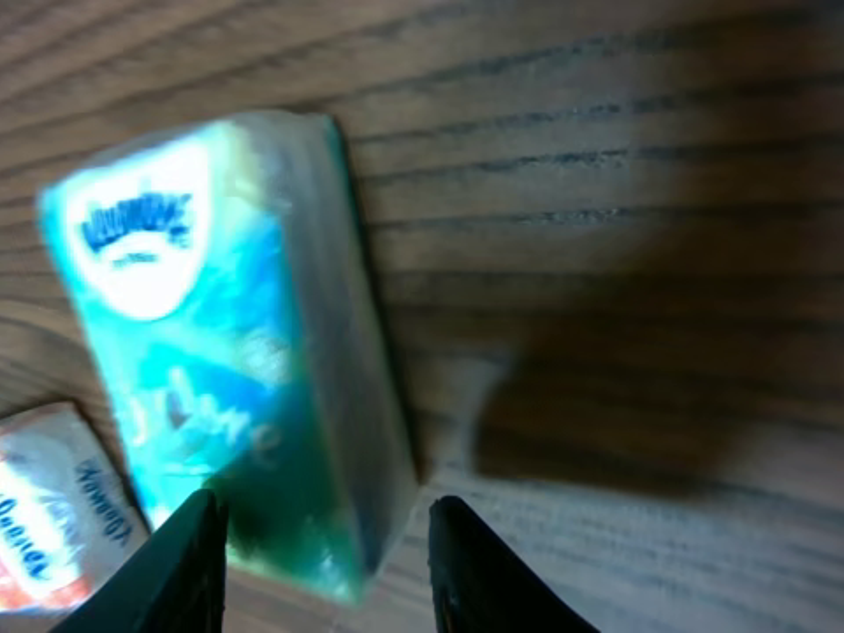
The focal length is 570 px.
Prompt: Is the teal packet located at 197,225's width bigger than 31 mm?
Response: yes

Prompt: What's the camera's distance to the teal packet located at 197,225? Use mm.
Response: 79

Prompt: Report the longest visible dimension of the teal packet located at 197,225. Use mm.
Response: 72

